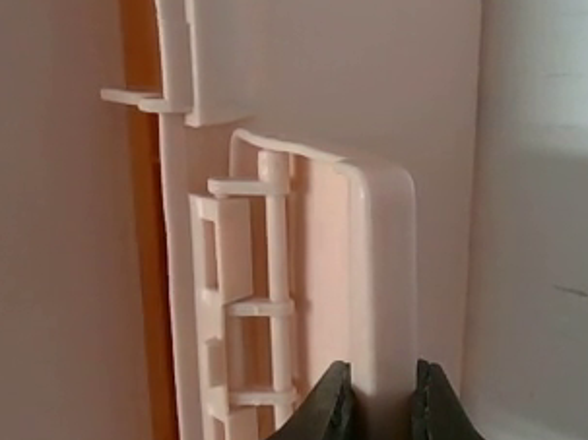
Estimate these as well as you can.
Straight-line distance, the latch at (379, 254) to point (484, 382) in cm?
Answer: 13.2
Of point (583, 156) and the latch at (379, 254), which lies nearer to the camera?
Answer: latch at (379, 254)
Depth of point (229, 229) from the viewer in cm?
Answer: 15.5
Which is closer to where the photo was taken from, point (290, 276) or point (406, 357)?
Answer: point (406, 357)
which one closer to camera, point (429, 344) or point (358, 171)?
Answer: point (358, 171)
